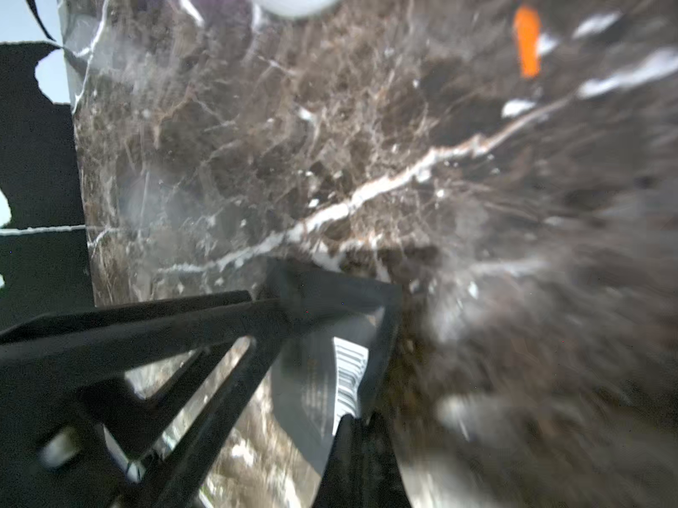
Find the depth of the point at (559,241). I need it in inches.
2.6in.
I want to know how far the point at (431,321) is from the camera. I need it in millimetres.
91mm.
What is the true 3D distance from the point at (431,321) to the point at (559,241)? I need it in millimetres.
42mm.
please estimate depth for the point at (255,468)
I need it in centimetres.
17.1cm.
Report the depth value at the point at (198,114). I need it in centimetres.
17.8cm.
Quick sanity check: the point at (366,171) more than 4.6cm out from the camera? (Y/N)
Y.
